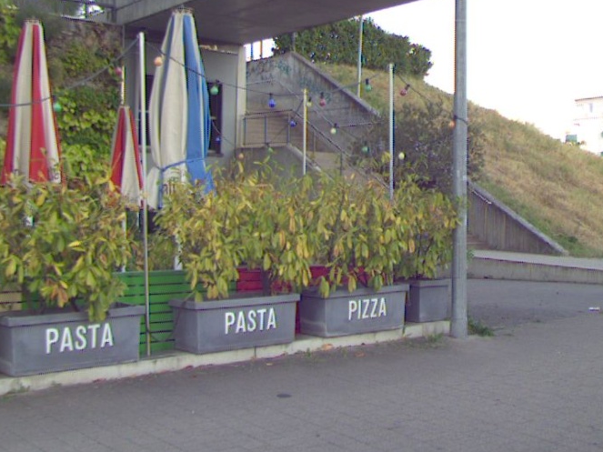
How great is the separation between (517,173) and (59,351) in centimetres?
1915

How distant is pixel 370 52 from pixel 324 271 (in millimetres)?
21765

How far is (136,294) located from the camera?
7.57 metres

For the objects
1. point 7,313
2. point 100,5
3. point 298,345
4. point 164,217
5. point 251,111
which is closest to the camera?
point 7,313

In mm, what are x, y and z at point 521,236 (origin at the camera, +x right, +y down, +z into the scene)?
(5062, 250, 20405)

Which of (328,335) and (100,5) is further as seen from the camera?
(100,5)

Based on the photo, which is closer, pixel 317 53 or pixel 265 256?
pixel 265 256

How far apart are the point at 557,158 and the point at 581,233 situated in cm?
773

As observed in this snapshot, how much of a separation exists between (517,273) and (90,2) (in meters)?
12.2

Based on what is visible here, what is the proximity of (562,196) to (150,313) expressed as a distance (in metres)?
18.2

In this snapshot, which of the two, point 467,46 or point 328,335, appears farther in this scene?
point 467,46

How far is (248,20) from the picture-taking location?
2154 cm

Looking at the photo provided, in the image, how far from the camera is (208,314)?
7.38 meters

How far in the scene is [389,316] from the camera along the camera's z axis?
855 cm

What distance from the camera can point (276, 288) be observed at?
321 inches

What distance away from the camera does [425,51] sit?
31598mm

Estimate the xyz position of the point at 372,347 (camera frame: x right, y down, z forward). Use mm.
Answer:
(651, 1055, 8155)

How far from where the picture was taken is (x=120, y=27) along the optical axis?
2196 centimetres

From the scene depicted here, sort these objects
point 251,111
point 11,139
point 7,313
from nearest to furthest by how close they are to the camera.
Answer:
point 7,313 → point 11,139 → point 251,111

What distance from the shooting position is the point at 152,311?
766 cm

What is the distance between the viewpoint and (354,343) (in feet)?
27.3

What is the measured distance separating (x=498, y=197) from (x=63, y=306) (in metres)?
15.5

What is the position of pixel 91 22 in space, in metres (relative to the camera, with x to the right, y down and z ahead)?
(-4.87, -4.60, 21.51)
